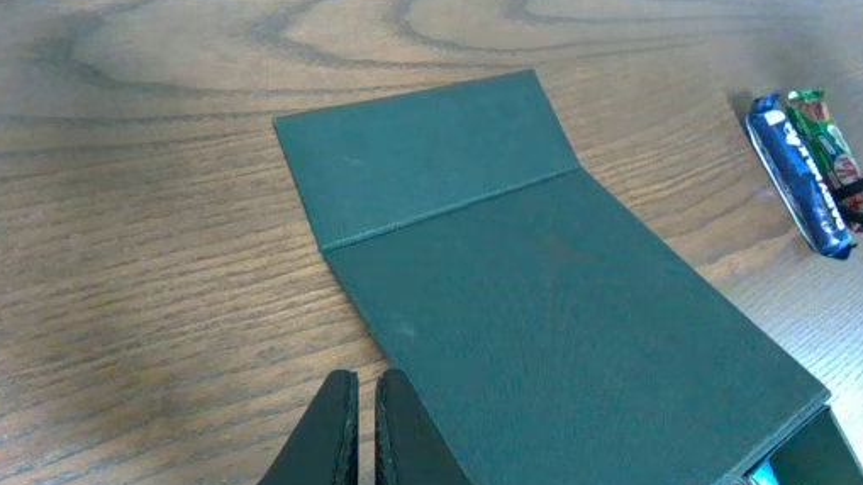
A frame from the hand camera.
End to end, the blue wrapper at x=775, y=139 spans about 15 cm.
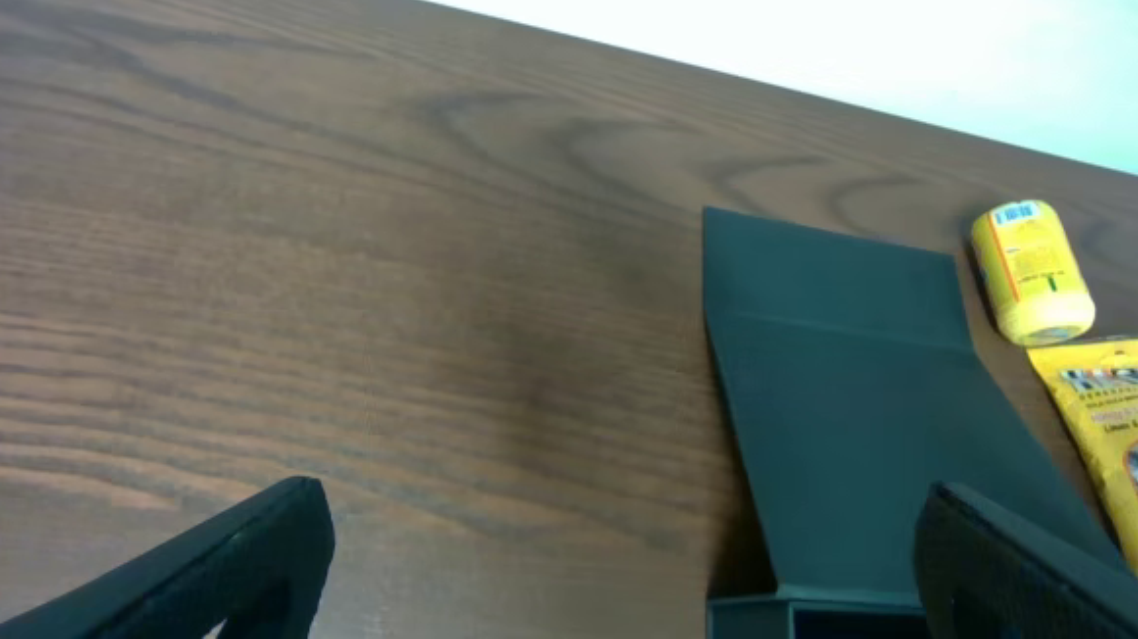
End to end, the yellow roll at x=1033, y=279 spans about 10 cm.
